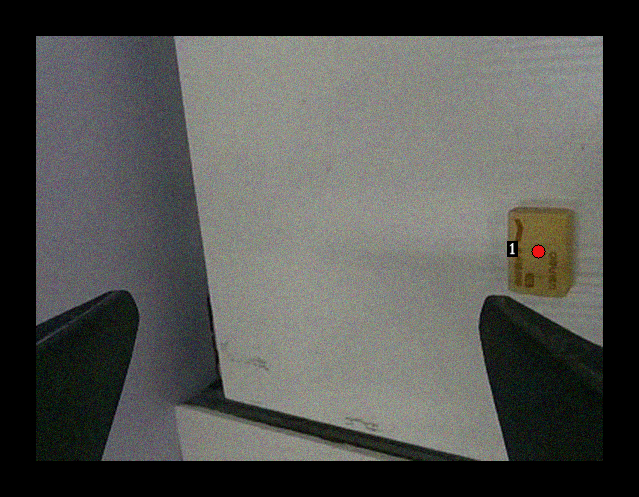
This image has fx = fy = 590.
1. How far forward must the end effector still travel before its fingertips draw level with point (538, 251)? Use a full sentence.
The approach-axis offset between the TCP and point (538, 251) is 5.2 cm.
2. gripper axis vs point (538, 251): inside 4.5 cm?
no
